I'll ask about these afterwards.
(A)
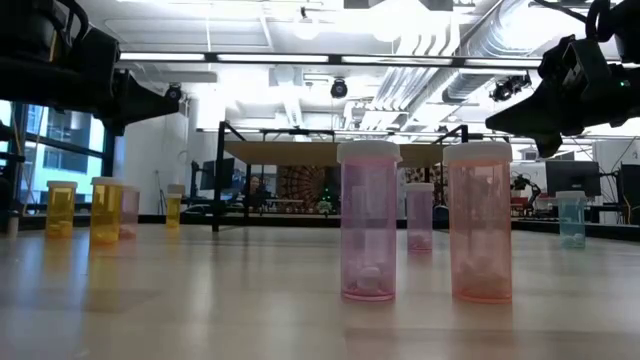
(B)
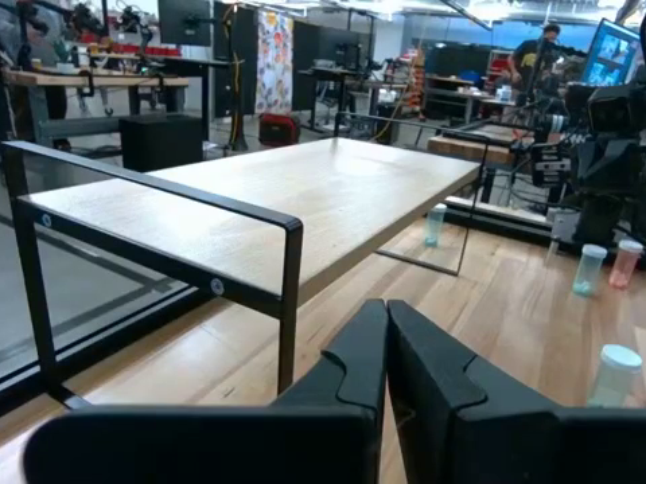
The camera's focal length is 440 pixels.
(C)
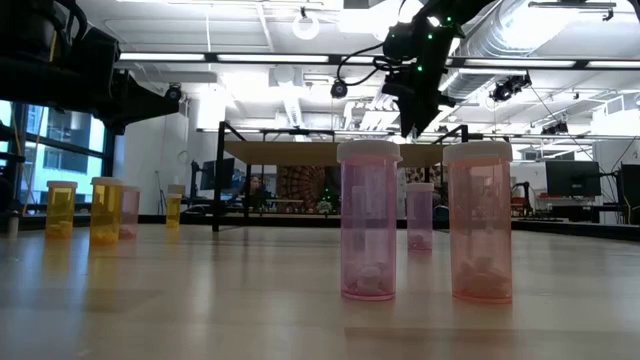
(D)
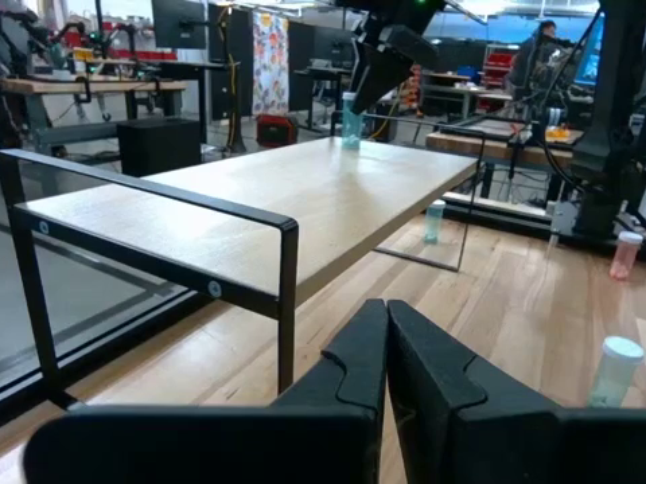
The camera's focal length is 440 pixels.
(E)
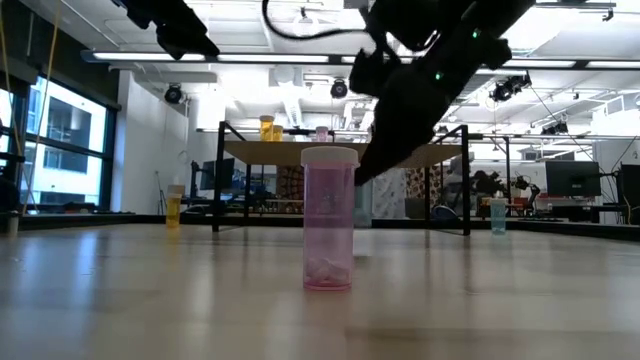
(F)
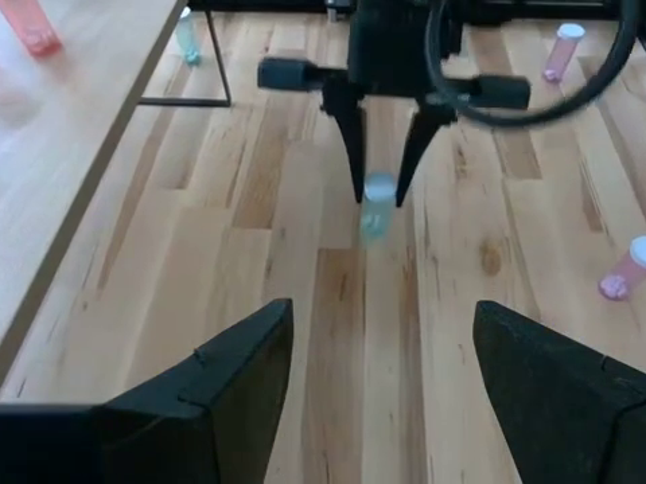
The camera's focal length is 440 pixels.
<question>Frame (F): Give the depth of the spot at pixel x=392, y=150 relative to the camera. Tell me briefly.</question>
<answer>Somewhere near 45.6 centimeters.</answer>
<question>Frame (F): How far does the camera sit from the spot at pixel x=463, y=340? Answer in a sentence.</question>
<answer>I'd say 33.5 centimeters.</answer>
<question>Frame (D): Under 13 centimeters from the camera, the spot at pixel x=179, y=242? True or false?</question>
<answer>False.</answer>
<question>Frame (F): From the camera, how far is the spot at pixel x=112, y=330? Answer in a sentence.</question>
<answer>The camera is 35.7 centimeters from the spot at pixel x=112, y=330.</answer>
